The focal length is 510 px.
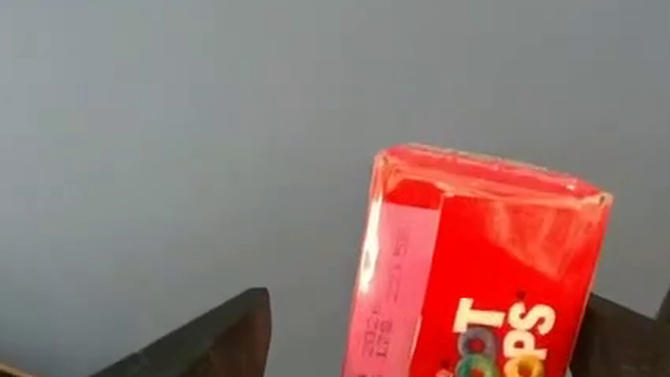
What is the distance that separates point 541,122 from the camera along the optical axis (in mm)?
198

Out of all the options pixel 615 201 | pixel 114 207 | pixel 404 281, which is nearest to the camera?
pixel 404 281

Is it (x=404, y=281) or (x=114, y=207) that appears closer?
(x=404, y=281)

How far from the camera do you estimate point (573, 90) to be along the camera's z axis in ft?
0.64

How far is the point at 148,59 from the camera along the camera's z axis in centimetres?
21.1

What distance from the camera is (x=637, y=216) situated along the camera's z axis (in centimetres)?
19.8

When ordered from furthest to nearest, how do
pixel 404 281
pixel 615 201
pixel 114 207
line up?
pixel 114 207
pixel 615 201
pixel 404 281

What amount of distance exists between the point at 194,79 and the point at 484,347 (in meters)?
0.16

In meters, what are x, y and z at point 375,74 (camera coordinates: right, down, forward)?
(0.016, -0.044, 0.203)

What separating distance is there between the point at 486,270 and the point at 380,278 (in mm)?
18

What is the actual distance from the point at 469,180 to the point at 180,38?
6.24 inches

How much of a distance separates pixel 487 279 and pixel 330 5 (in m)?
0.15

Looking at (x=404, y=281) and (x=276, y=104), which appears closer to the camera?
(x=404, y=281)

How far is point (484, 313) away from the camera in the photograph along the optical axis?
0.282 ft

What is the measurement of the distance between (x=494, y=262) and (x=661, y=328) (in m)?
0.03

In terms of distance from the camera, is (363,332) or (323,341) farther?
(323,341)

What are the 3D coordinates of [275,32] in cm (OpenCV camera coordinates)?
(-2.3, -6.0, 20.5)

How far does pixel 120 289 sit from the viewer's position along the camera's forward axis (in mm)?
222

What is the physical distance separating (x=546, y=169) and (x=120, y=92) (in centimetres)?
17.3

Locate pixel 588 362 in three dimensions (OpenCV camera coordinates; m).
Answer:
(0.047, 0.032, 0.089)

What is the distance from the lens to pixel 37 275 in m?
0.22

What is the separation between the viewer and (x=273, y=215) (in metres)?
0.21

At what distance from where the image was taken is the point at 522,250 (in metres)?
0.09
